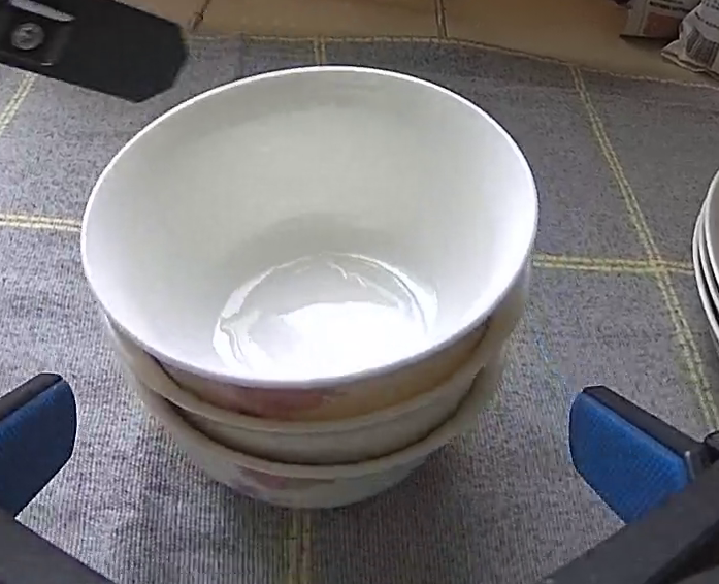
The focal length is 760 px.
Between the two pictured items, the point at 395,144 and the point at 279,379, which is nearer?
the point at 279,379

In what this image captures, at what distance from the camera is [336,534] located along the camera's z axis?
0.737 feet

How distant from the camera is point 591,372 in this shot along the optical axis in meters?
0.278

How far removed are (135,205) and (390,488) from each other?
0.382ft

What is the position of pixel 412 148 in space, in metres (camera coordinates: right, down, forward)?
(0.016, -0.042, 0.224)

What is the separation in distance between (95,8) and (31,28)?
0.050 feet

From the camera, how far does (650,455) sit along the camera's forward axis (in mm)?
107

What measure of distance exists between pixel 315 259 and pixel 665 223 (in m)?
0.192

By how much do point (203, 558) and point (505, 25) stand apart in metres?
0.381

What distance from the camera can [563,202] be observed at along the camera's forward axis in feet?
1.132

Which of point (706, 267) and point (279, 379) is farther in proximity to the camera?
point (706, 267)

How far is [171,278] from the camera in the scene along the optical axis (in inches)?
8.20

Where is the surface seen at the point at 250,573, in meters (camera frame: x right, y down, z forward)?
(-0.031, 0.083, 0.214)

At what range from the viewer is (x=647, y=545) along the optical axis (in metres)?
0.070

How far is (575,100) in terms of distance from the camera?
409 mm

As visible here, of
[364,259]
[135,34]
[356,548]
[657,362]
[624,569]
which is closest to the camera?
[624,569]

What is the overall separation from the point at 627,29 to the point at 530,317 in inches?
11.02

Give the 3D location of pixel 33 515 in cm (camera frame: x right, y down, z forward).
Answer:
(-9.8, 7.1, 21.3)

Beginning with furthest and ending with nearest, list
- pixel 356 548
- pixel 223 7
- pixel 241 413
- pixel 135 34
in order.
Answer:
pixel 223 7 → pixel 356 548 → pixel 241 413 → pixel 135 34

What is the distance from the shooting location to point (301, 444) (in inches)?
6.78

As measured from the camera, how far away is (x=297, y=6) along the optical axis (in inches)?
17.59

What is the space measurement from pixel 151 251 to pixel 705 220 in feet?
0.662

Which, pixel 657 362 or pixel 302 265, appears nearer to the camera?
pixel 302 265
